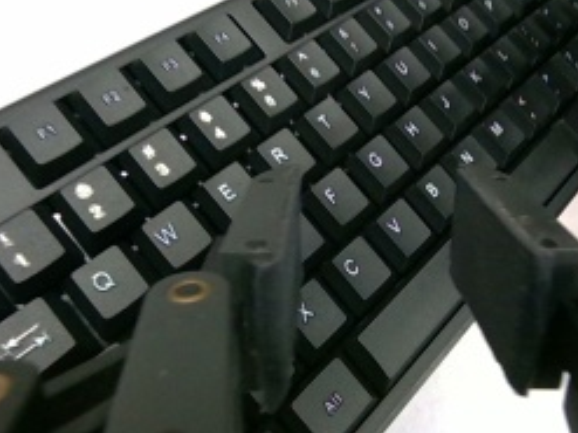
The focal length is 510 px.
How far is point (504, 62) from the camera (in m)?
0.193
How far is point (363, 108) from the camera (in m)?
0.163
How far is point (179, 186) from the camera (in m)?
0.135
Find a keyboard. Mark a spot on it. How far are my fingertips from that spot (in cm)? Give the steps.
Where the fingertips would meet: pixel (380, 204), depth ≈ 11.4 cm
Keyboard: pixel (408, 62), depth ≈ 17.6 cm
Forward = object depth − fingertip depth = 17.6 − 11.4 = 6.2 cm
Right of the fingertips ≈ 1.5 cm
Down from the fingertips ≈ -4.5 cm
Distance = √(forward² + right² + down²) = √(6.2² + 1.5² + (-4.5)²) = 7.8 cm
